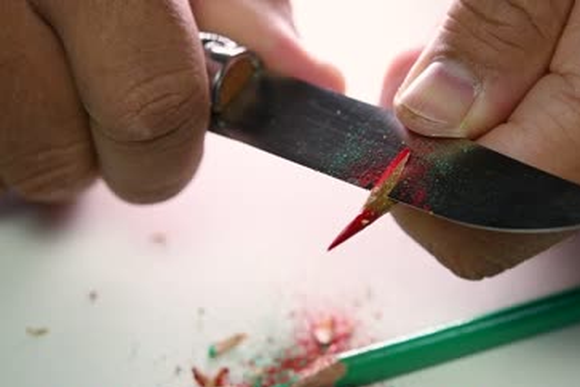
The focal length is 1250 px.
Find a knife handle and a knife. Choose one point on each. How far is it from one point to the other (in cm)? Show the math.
Knife handle: at (229, 69), depth ≈ 24.1 cm
Knife: at (379, 143), depth ≈ 22.4 cm
Difference in the image plane ≈ 3.3 cm
Depth difference = 24.1 - 22.4 = 1.7 cm
Total distance = √(difference in the image plane² + depth difference²) = √(3.3² + 1.7²) = 3.7 cm
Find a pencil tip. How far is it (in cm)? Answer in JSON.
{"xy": [353, 229], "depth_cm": 22.1}
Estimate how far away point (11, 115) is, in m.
0.239
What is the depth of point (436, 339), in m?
0.252
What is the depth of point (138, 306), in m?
0.260
